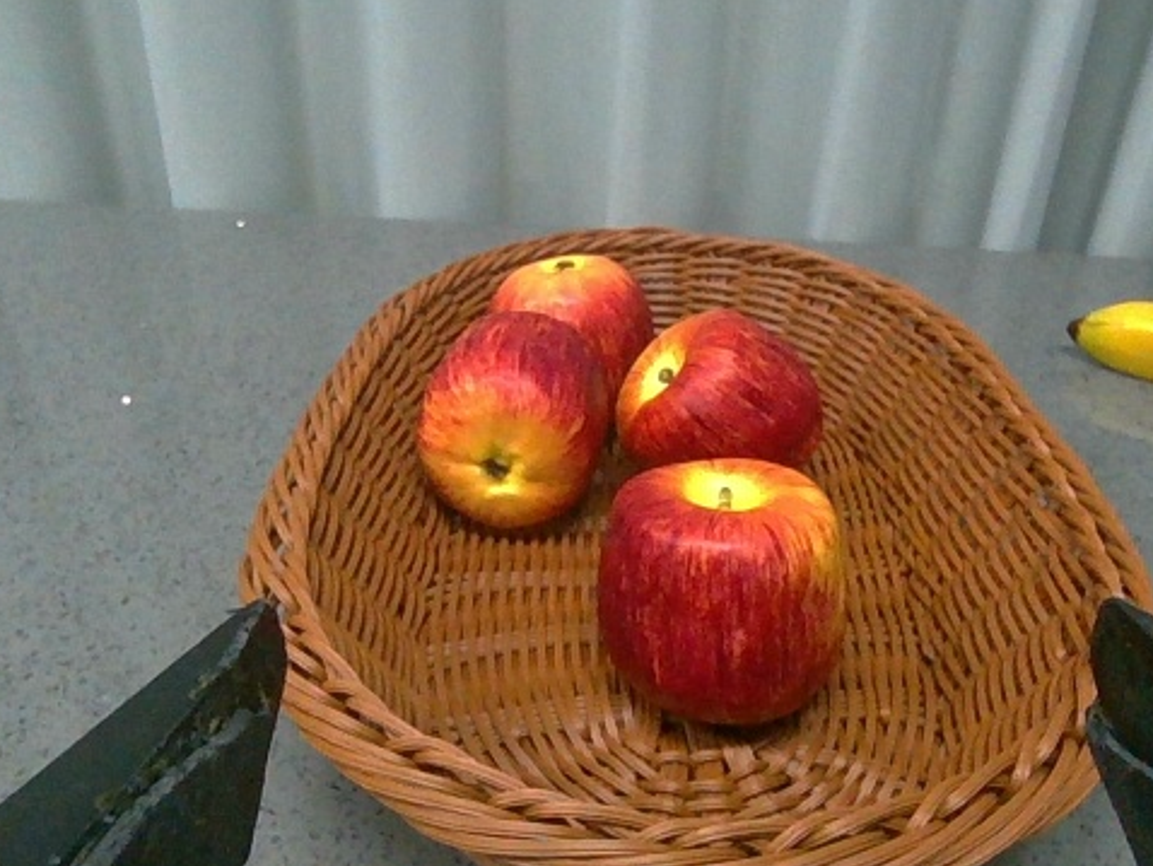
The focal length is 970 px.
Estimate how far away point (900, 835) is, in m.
0.172
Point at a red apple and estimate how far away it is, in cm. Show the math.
Position in the image: (519, 401)
Endpoints: (479, 522), (548, 316)
Apparent size = sqrt((548 - 479)^2 + (522 - 316)^2) = 217 px
True size ≈ 7.4 cm
Depth = focal length * true size / apparent size = 970 * 7.4 / 217 = 33.1 cm
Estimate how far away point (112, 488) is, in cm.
37.7
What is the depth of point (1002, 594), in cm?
27.6
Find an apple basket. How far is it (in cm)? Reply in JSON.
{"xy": [454, 683], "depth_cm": 27.4}
